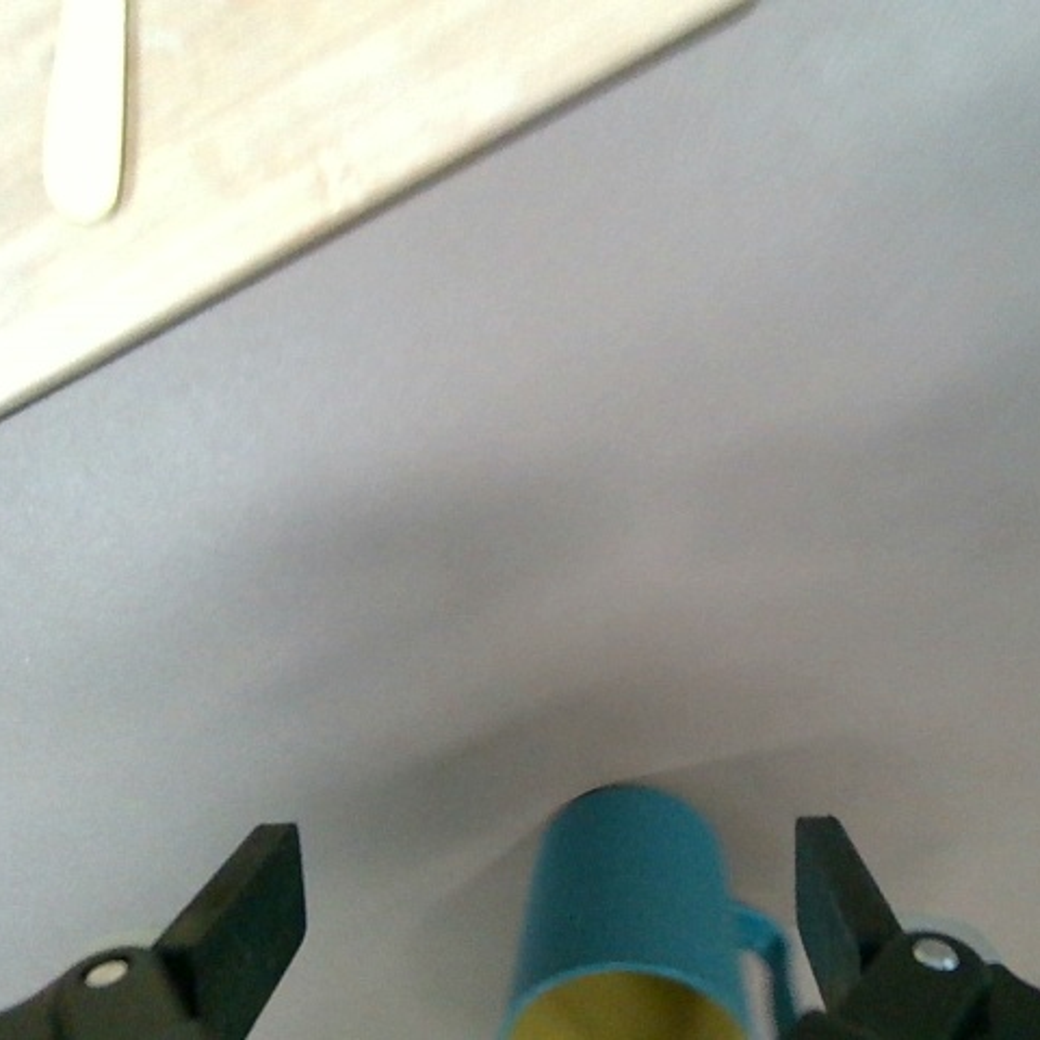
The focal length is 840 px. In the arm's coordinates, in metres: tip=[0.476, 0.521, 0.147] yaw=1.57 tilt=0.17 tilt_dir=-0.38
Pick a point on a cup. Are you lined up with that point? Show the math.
Cup: at (633, 937)
Spot straight below the gripper: (600, 575)
Offset right in the picture ~ 0.014 m
Offset up in the picture ~ -0.072 m
Picture right, in the arm's axes = (cos(yaw), sin(yaw)) = (cos(1.57), sin(1.57)) = (0.001, 1.000)
Picture up, in the arm's axes = (-sin(yaw), cos(yaw)) = (-1.000, 0.001)
Move = offset right * picture right + offset up * picture up = 0.014 * (0.001, 1.000) + (-0.072) * (-1.000, 0.001) = (0.072, 0.014) m
Target = tip + move = (0.476, 0.521) + (0.072, 0.014) = (0.548, 0.535) m
Distance to move = sqrt(0.072**2 + 0.014**2) = 0.073 m
Lined up (within 0.02 m)? 0.073 >= 0.02, so no
